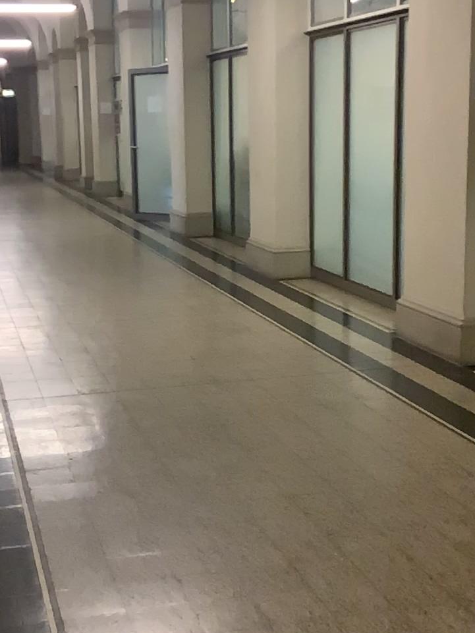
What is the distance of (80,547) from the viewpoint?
12.1 ft

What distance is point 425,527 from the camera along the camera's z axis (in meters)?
3.88

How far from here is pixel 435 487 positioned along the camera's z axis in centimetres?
426

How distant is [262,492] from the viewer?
4223 mm

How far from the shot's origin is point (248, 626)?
10.3 ft
